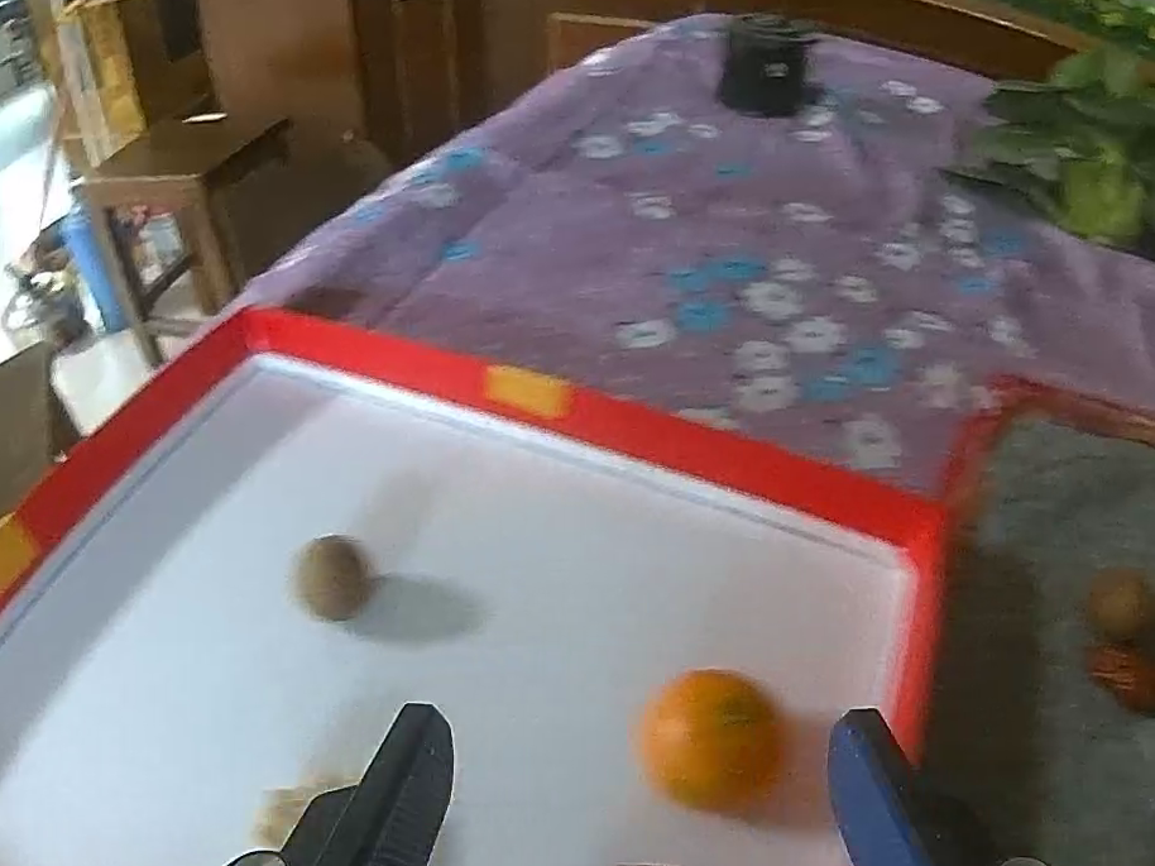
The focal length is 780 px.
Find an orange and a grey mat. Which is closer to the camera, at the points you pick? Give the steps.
Orange: pixel (712, 738), depth ≈ 16.3 cm
Grey mat: pixel (1065, 498), depth ≈ 24.9 cm
Comparison: 16.3 < 24.9
Closer: orange
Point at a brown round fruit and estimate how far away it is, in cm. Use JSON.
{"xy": [332, 577], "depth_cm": 19.3}
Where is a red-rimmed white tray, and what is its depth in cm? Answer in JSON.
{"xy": [737, 460], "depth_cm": 23.3}
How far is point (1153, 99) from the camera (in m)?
0.316
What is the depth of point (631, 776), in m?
0.182
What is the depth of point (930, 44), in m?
1.013
